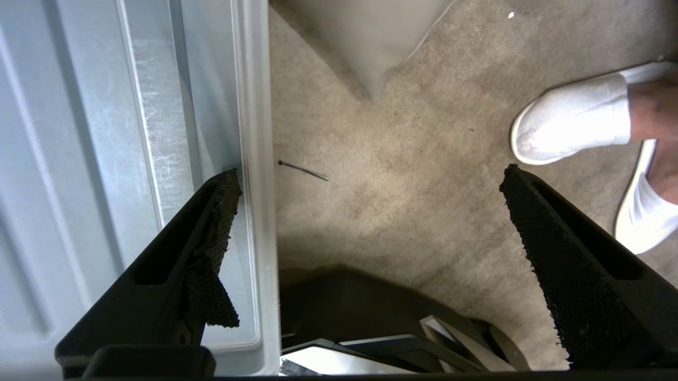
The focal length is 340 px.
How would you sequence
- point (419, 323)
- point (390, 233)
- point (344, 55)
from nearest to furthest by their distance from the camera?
point (344, 55) → point (419, 323) → point (390, 233)

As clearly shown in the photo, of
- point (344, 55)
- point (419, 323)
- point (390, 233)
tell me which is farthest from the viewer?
point (390, 233)

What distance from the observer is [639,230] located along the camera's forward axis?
0.609m

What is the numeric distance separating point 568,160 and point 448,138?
212mm

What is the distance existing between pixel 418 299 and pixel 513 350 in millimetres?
221

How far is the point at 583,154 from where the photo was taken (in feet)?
1.856

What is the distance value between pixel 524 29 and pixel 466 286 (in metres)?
0.460

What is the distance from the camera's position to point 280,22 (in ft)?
1.572

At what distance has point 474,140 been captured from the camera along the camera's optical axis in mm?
553

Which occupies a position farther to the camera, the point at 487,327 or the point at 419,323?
the point at 487,327

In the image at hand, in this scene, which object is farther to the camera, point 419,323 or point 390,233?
point 390,233

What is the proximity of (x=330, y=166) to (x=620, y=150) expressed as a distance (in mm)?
488

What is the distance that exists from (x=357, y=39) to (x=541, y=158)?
1.172 feet

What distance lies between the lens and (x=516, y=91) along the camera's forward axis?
52.2cm

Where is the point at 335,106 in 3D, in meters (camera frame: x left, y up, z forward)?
(0.007, 0.131, 0.528)

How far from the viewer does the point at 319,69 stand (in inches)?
19.90

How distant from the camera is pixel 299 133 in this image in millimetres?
544

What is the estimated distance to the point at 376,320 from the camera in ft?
1.604

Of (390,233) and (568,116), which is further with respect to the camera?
(390,233)

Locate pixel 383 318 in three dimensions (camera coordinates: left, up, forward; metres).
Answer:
(-0.064, -0.187, 0.498)

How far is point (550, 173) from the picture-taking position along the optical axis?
0.577 m

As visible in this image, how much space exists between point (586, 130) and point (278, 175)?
0.480 metres

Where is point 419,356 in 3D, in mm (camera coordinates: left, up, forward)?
(-108, -226, 462)
